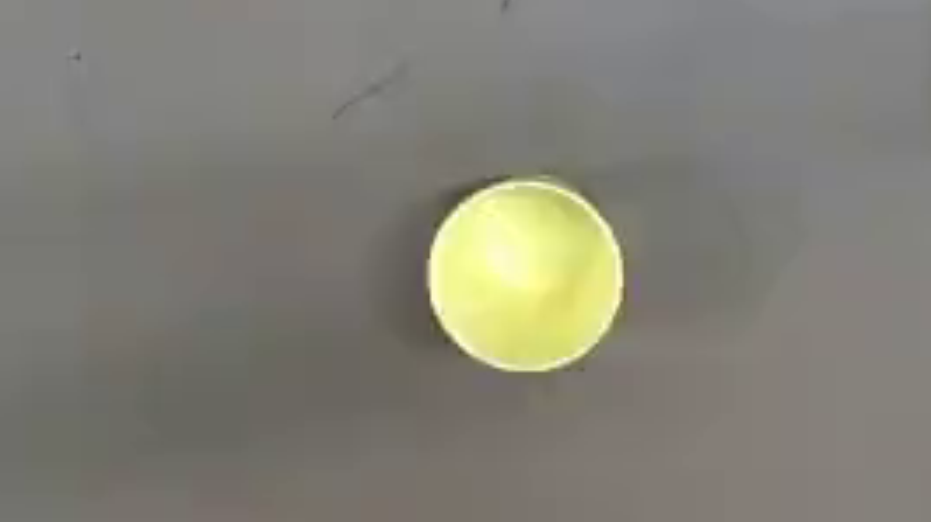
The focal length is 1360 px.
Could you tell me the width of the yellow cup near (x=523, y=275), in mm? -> 84
